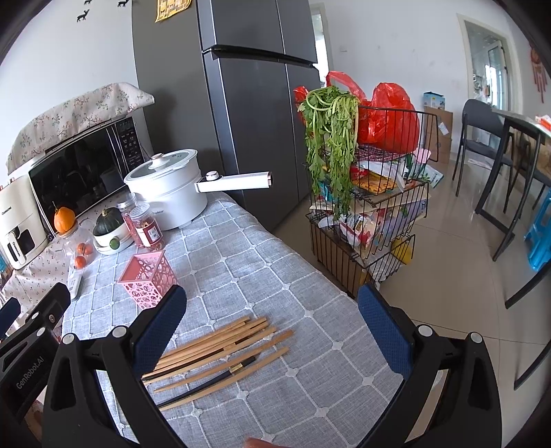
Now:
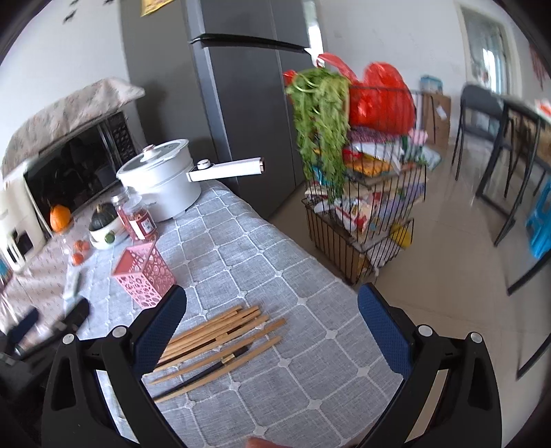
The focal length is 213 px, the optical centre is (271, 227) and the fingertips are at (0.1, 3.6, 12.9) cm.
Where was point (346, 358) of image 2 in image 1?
[352, 368]
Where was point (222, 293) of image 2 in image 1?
[229, 304]
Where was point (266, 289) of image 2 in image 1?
[273, 301]
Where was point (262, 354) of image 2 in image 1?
[270, 364]
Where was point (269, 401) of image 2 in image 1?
[277, 410]
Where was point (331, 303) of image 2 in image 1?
[337, 316]
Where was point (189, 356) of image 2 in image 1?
[196, 365]
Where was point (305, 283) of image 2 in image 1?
[312, 296]
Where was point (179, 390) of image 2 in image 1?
[185, 398]
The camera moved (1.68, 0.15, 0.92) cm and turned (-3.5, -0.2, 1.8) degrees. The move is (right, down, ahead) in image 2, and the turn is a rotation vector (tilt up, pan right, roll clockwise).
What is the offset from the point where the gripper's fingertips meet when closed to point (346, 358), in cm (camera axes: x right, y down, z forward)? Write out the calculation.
Match in image 1: (352, 368)
Lens distortion: too large to triangulate
Estimated depth ~ 21.9 cm
Right of the camera ~ 9.4 cm
Down from the camera ~ 16.4 cm
From the fingertips = (right, down, depth) - fingertips = (9.4, 16.4, 21.9) - (0.1, 3.6, 12.9) = (9.3, 12.8, 9.0) cm
Would closing now pinch that exact spot? no
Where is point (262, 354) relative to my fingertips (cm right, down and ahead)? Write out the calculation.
Match in image 1: (270, 364)
Lens distortion: too large to triangulate
Estimated depth ~ 24.6 cm
Right of the camera ~ -1.3 cm
Down from the camera ~ 16.8 cm
From the fingertips = (right, down, depth) - fingertips = (-1.3, 16.8, 24.6) - (0.1, 3.6, 12.9) = (-1.4, 13.2, 11.7) cm
Would closing now pinch that exact spot? no
